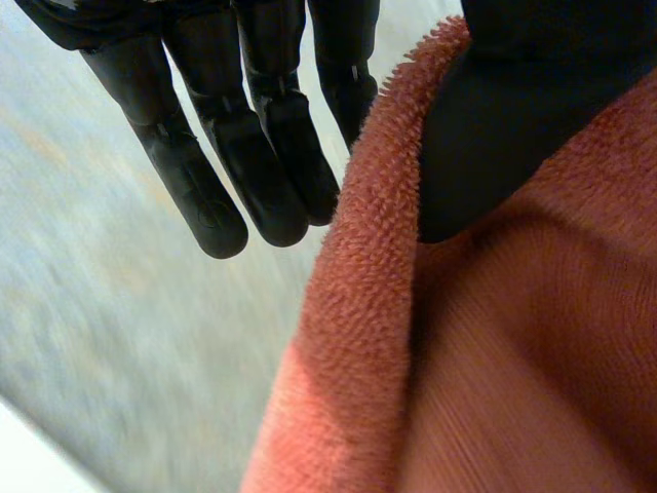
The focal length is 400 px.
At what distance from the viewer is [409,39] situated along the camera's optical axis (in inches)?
19.62

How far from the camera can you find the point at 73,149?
460 mm

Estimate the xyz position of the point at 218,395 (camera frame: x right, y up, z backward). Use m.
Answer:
(-0.120, -0.157, -0.433)

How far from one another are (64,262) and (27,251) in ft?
0.141

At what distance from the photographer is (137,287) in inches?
17.44

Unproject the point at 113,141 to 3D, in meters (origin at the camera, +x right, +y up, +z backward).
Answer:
(-0.250, 0.126, -0.463)

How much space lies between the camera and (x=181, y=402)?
430mm

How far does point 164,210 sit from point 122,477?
28.7cm

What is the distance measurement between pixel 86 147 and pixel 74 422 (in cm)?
30.3

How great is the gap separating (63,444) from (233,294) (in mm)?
233

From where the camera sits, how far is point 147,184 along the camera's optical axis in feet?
1.505

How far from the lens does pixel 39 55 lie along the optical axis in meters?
0.472

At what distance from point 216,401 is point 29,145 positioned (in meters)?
0.361

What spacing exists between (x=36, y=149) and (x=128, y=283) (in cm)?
19.1

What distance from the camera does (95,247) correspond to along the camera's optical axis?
446mm

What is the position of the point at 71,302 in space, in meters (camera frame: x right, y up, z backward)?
(-0.283, -0.058, -0.437)

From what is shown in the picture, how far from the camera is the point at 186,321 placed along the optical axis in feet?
1.446

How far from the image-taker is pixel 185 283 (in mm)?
446
